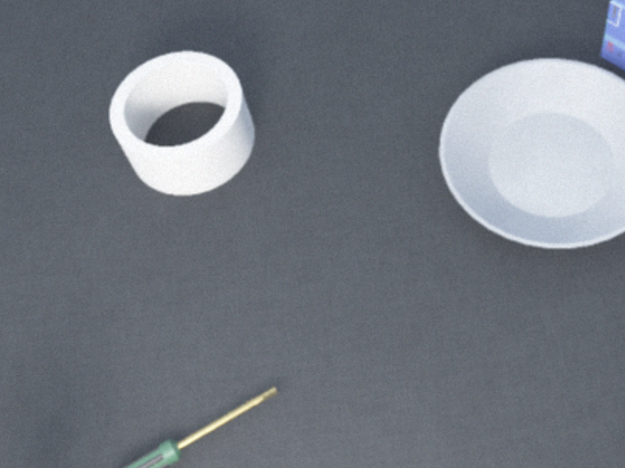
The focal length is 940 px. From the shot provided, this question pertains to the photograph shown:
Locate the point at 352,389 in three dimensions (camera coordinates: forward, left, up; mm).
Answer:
(610, -26, -99)

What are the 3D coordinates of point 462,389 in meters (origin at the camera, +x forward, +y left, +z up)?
(0.598, -0.095, -0.099)

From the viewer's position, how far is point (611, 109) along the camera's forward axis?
66.8cm

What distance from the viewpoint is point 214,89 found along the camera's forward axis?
2.356ft

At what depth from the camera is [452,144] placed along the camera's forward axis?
2.178 feet

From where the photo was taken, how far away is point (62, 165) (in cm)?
72.9

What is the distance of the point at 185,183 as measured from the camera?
687 millimetres

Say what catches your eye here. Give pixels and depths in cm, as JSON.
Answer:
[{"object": "plate", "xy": [554, 154], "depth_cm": 66.7}]

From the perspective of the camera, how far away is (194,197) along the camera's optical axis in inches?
27.47

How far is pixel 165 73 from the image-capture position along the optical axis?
70.8cm

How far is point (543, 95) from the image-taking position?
2.249ft
